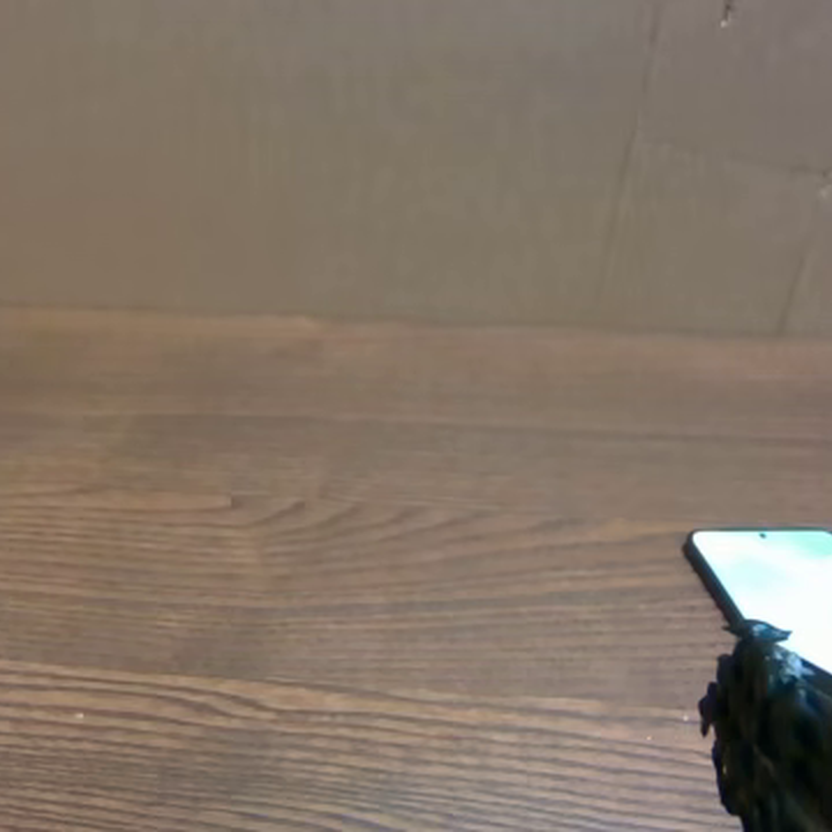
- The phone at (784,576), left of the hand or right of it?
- Right.
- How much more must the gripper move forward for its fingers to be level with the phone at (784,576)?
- 8.0 in.
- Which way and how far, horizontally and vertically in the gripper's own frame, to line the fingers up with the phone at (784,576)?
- Right 8.6 in / down 5.6 in.
